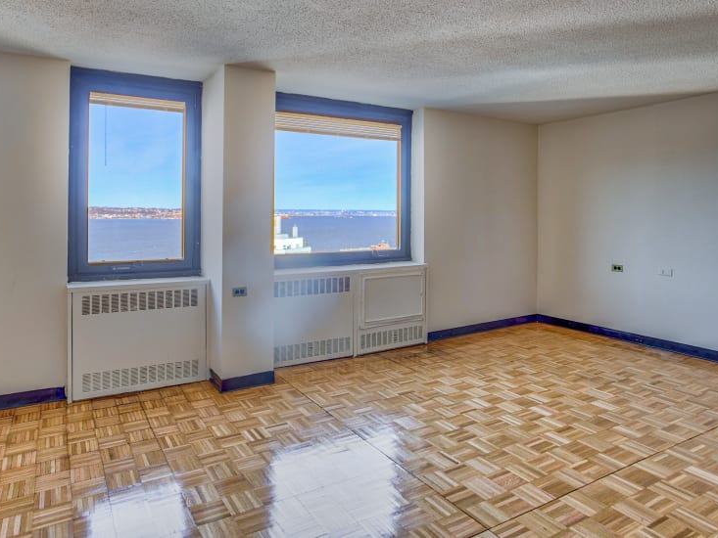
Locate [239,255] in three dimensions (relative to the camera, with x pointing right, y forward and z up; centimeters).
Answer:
(-95, 386, 10)

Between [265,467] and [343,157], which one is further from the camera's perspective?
[343,157]

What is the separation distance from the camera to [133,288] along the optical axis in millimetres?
3631

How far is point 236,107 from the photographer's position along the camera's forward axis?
3.75m

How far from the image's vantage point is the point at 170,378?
3.85 metres

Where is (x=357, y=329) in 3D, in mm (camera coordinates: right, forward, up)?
(-30, 4818, -582)

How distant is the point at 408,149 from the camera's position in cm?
545

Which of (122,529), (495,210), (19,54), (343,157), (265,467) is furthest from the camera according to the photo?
(495,210)

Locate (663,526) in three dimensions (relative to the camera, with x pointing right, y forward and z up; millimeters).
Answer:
(1304, 2254, -1113)

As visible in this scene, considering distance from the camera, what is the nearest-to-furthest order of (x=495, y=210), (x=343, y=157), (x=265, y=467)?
(x=265, y=467), (x=343, y=157), (x=495, y=210)

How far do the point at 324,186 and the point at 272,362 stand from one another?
5.92 feet

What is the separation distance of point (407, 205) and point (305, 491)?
3.65 meters

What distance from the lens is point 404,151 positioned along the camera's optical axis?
213 inches

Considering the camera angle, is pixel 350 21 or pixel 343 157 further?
pixel 343 157

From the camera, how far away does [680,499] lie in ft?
8.14

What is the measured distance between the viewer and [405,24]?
299 centimetres

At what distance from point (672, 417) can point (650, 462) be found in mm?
825

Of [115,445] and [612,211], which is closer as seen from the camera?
[115,445]

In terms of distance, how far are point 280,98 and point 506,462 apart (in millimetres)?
3463

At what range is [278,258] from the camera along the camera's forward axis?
15.2 feet

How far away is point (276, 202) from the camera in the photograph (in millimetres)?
4527

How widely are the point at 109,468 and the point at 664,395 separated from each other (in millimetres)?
3866

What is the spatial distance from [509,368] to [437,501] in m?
2.39
